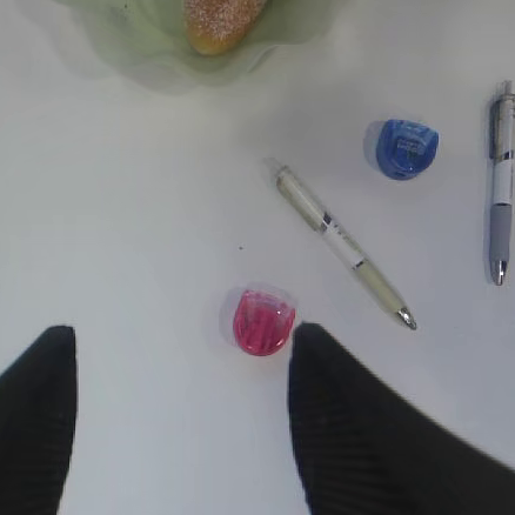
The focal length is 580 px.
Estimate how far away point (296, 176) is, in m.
0.418
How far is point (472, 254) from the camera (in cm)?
40.1
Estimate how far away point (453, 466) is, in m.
0.071
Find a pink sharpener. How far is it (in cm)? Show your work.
Pixel: (265, 322)
Endpoints: (252, 354), (272, 294)
Size in the image = sqrt((272 - 252)**2 + (354 - 294)**2) = 63 px
True size ~ 4.3 cm
Distance = focal length * true size / size in the image = 580 * 4.3 / 63 = 39.6 cm
